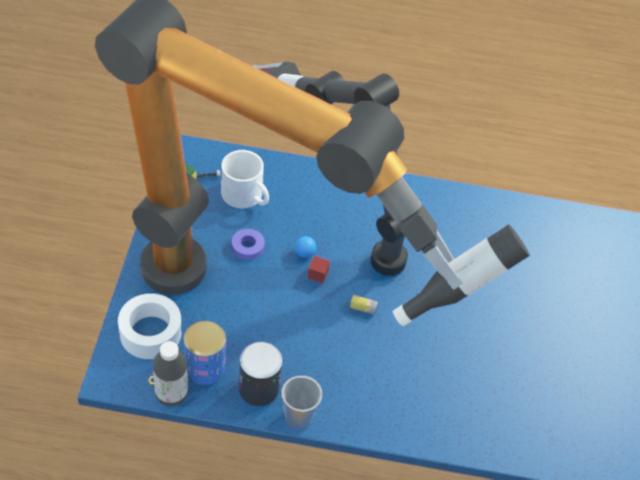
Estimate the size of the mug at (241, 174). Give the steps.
Real size ≈ 11.7 cm
Edge pixels: (238, 151), (247, 207)
Size in the image = √((247 - 238)² + (207 - 151)²) = 57 px
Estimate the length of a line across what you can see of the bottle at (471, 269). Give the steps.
Real size ≈ 23.5 cm
Edge pixels: (397, 319), (520, 238)
Size in the image = √((520 - 397)² + (319 - 238)²) = 147 px
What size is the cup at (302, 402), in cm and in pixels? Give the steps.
Real size ≈ 9.4 cm
Edge pixels: (302, 376), (302, 428)
Size in the image = 428 - 376 = 52 px
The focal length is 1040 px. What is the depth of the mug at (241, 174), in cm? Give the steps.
Depth = focal length × real size / size in the image = 1040 × 11.7 / 57 = 213.5 cm
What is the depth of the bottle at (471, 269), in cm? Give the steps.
Depth = focal length × real size / size in the image = 1040 × 23.5 / 147 = 166.3 cm
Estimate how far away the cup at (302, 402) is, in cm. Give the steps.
Depth = focal length × real size / size in the image = 1040 × 9.4 / 52 = 188.0 cm
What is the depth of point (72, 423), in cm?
281.2
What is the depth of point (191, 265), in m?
2.04
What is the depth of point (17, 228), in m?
3.20
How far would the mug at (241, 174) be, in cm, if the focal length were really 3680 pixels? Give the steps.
Depth = focal length × real size / size in the image = 3680 × 11.7 / 57 = 755.4 cm
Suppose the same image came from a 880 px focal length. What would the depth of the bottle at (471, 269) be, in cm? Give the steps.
Depth = focal length × real size / size in the image = 880 × 23.5 / 147 = 140.7 cm
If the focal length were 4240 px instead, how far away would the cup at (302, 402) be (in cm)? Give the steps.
Depth = focal length × real size / size in the image = 4240 × 9.4 / 52 = 766.5 cm
